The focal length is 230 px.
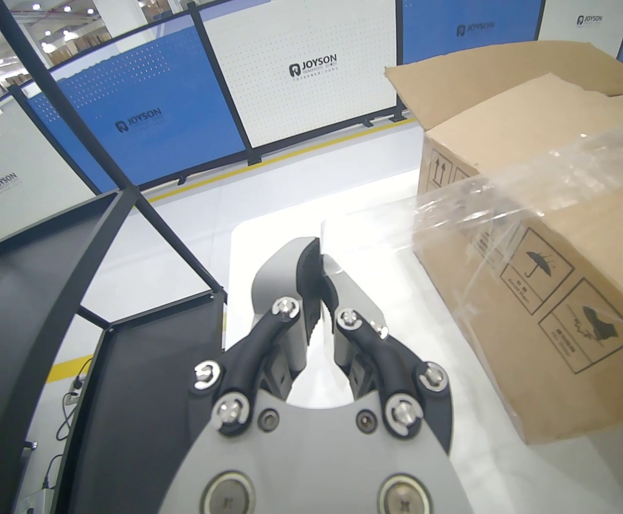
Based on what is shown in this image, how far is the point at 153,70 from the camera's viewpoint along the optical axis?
168.0 cm

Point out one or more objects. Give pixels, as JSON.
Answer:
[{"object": "clear tape", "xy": [486, 194]}]

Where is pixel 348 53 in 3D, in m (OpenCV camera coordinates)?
(0.253, -1.680, 1.839)

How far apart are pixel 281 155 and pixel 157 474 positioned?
233.2 centimetres

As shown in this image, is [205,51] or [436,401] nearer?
[436,401]

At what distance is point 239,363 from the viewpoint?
0.071m

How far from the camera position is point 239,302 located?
32.8cm

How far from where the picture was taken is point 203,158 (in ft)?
7.181

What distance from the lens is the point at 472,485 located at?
0.162 meters

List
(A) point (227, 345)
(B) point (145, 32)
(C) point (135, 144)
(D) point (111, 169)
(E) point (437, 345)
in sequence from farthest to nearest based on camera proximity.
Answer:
(C) point (135, 144) → (B) point (145, 32) → (D) point (111, 169) → (A) point (227, 345) → (E) point (437, 345)

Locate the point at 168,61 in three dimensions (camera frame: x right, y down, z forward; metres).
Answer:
(-1.141, -1.501, 1.665)

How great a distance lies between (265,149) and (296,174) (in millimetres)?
561

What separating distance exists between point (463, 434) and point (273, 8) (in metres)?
2.443

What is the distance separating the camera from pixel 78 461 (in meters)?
0.444

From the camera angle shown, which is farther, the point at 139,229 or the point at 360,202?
the point at 139,229

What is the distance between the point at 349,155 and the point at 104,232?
1936 mm

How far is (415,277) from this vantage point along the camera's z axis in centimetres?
29.8

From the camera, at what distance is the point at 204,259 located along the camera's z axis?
56.85 inches
